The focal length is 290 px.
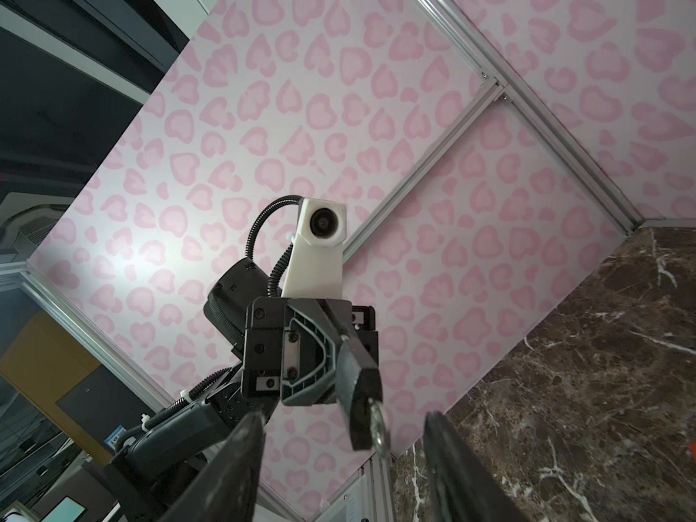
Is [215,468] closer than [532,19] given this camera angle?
Yes

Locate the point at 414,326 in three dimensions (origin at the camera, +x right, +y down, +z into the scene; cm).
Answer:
(15.9, 14.6, 70.2)

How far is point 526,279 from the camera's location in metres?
0.679

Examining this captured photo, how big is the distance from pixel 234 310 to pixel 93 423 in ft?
2.667

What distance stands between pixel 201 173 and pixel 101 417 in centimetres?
66.2

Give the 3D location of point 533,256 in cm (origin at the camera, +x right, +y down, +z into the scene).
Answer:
(41.9, -0.8, 67.3)

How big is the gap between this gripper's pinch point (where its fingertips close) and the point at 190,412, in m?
0.313

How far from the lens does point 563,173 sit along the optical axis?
0.646m

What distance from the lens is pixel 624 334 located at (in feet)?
1.510

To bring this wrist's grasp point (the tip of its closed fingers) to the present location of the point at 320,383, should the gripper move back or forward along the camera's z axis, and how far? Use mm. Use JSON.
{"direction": "forward", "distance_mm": 64}

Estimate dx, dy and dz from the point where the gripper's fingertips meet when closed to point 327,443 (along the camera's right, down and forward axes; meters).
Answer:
(-0.049, 0.381, 0.642)

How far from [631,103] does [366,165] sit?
0.448m

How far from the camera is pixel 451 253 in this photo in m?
0.680

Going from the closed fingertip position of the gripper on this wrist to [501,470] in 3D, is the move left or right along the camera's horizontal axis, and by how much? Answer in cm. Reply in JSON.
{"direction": "right", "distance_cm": 24.2}

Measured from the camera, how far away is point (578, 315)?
555mm

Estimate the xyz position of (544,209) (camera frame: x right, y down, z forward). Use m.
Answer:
(0.435, -0.107, 0.659)

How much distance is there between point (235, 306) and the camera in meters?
0.281

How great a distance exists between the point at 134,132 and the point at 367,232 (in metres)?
0.576

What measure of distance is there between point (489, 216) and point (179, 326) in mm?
775

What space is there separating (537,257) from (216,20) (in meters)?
0.861

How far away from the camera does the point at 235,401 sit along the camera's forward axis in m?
0.300

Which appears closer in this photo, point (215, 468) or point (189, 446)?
point (215, 468)

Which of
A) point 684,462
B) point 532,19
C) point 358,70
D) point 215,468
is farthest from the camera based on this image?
point 358,70

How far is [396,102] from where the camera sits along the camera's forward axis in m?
0.639

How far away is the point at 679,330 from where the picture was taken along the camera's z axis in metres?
0.408

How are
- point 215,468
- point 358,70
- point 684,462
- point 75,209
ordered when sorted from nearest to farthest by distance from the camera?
point 215,468, point 684,462, point 358,70, point 75,209

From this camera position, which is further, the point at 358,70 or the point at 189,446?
the point at 358,70
